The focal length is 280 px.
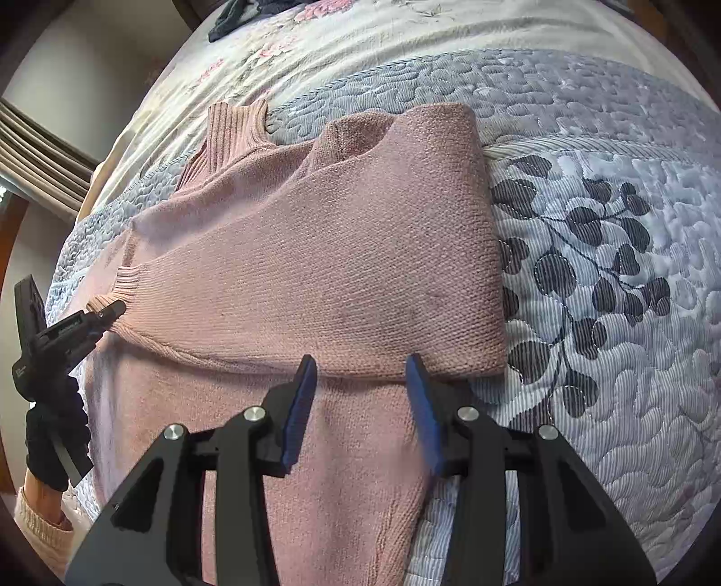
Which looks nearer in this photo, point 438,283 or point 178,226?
point 438,283

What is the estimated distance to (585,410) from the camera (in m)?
0.085

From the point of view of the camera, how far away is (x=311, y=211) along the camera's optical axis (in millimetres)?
171

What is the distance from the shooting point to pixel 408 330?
12.4 cm

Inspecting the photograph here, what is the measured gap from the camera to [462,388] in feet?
0.381

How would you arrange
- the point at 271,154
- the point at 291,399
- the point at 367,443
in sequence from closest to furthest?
the point at 291,399, the point at 367,443, the point at 271,154

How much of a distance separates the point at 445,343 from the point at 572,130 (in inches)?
6.98

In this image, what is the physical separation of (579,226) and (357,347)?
0.444 feet

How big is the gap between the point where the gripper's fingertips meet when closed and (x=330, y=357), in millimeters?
20

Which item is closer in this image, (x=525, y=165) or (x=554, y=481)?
(x=554, y=481)

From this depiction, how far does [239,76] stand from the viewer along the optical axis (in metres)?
0.354

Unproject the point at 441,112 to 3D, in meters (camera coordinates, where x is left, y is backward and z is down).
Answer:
(-0.048, -0.134, -0.110)

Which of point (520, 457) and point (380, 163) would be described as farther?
point (380, 163)

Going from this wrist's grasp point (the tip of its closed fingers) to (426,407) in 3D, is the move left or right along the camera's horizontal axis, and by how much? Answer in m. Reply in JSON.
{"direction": "right", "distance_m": 0.020}

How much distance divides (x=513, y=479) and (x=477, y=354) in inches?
2.49

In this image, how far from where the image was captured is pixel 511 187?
134 millimetres

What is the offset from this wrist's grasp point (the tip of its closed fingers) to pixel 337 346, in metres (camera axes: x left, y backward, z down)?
(0.014, -0.011, -0.010)

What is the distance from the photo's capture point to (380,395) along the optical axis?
124 millimetres

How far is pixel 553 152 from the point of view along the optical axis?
0.127m

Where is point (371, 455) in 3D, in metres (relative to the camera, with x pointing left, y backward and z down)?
(-0.004, -0.114, 0.074)

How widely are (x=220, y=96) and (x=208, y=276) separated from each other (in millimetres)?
390

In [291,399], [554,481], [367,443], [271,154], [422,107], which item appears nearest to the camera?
[554,481]

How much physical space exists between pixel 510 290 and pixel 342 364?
9.1 cm

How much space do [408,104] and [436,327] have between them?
189 millimetres

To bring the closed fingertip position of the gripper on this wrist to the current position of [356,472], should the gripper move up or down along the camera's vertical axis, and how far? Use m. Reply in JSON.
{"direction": "down", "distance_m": 0.049}

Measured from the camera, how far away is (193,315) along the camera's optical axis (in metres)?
0.198

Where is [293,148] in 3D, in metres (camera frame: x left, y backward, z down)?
(0.059, -0.210, -0.128)
